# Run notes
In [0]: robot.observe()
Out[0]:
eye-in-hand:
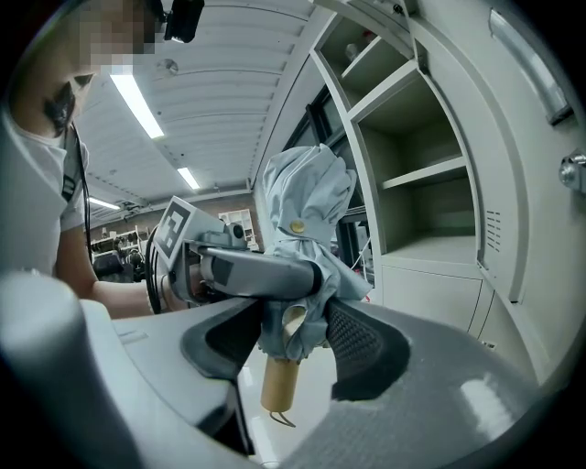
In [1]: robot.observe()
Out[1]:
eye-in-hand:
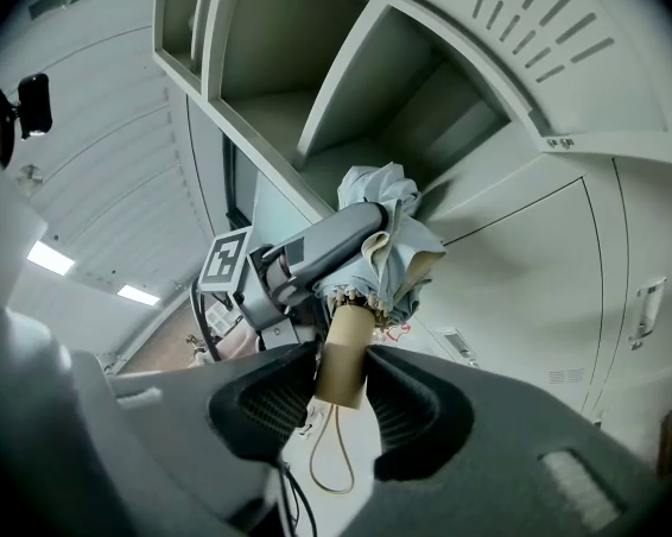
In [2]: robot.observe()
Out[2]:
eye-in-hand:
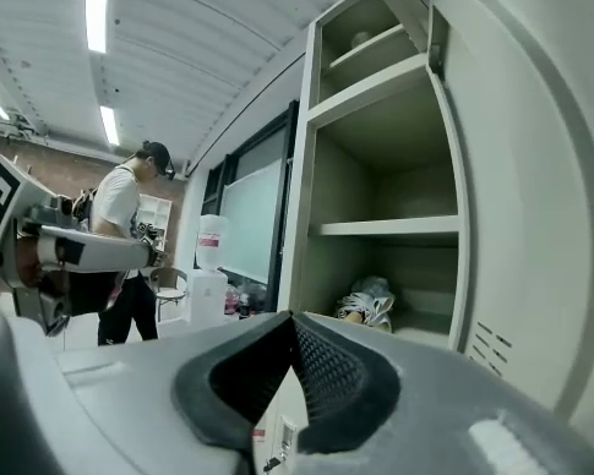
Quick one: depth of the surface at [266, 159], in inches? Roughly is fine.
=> Approx. 85 inches
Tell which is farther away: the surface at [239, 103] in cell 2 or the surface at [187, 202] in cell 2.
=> The surface at [187, 202] in cell 2
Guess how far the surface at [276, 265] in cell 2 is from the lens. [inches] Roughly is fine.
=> Approx. 59 inches
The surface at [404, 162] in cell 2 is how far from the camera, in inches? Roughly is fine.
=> Approx. 20 inches
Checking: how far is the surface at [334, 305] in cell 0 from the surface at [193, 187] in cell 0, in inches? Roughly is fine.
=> Approx. 165 inches
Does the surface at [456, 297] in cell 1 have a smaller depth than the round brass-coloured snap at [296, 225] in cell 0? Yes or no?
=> No
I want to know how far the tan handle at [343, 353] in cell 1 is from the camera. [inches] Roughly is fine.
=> Approx. 4 inches
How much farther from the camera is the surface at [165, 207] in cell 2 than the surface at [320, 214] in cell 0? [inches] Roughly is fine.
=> 137 inches
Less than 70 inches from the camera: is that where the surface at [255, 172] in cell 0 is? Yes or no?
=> No
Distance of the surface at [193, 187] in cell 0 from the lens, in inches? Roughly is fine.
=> Approx. 123 inches
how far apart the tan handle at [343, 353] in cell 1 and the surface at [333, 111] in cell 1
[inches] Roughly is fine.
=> Approx. 12 inches
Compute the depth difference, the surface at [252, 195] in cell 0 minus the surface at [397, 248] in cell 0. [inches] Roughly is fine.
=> Approx. 160 inches
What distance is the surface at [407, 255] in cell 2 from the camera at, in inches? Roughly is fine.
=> Approx. 21 inches
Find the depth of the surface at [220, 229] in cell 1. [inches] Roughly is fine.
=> Approx. 123 inches
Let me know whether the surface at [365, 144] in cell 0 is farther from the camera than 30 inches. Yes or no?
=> No
